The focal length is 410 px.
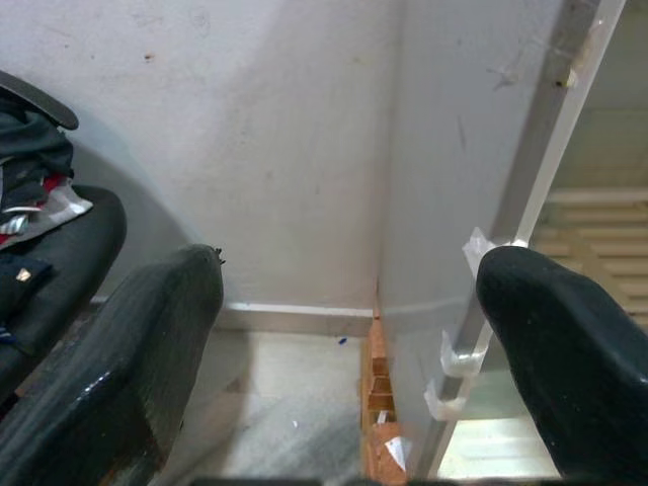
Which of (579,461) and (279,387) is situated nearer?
(579,461)

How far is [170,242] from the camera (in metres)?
0.900

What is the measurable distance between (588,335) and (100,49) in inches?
31.28

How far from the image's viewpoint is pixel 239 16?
62.3 cm

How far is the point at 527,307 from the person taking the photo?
0.269 ft

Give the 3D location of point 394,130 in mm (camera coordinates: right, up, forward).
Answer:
(110, 189, 689)

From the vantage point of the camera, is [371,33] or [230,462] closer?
[371,33]

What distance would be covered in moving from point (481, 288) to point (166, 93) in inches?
28.72

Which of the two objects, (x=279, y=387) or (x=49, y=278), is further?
(x=279, y=387)

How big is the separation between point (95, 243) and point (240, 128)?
1.000 ft

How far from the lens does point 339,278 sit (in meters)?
0.938

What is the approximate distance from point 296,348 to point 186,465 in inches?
13.17

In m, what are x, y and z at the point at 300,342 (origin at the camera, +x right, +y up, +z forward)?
(-0.070, -0.245, 1.027)

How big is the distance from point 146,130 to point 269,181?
24.0 cm

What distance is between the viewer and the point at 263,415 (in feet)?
2.905

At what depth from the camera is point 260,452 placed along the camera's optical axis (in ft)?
2.722

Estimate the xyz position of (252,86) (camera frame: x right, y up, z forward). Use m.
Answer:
(-0.126, 0.262, 0.689)

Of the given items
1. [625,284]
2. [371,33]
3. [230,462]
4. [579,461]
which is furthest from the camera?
[230,462]

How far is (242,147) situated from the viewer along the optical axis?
760mm

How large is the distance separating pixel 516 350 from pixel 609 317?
0.025 meters

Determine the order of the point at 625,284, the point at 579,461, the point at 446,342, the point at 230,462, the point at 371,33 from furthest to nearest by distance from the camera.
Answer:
the point at 230,462 > the point at 371,33 > the point at 625,284 > the point at 446,342 > the point at 579,461

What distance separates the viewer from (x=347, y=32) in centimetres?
62.6

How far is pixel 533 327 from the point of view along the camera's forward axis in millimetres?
81
